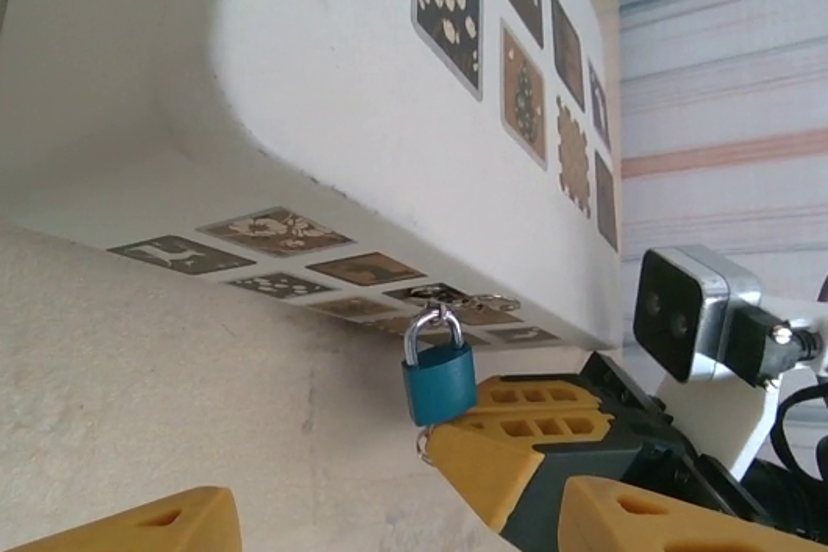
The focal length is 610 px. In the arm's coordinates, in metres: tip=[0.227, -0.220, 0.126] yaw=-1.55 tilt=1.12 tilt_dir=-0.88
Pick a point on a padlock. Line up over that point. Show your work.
Padlock: at (438, 376)
Spot straight below the gripper: (19, 452)
Error right in the picture ≈ 0.100 m
Error up in the picture ≈ 0.020 m
Picture right, in the arm's axes = (cos(yaw), sin(yaw)) = (cos(-1.55), sin(-1.55)) = (0.021, -1.000)
Picture up, in the arm's axes = (-sin(yaw), cos(yaw)) = (1.000, 0.021)
Move = error right * picture right + error up * picture up = 0.100 * (0.021, -1.000) + 0.020 * (1.000, 0.021) = (0.022, -0.100) m
Goal = tip + move = (0.227, -0.220) + (0.022, -0.100) = (0.249, -0.320) m
Length of the move = sqrt(0.022^2 + (-0.100)^2) = 0.102 m
Lined up before moving (within 0.02 m)? 0.102 >= 0.02, so no
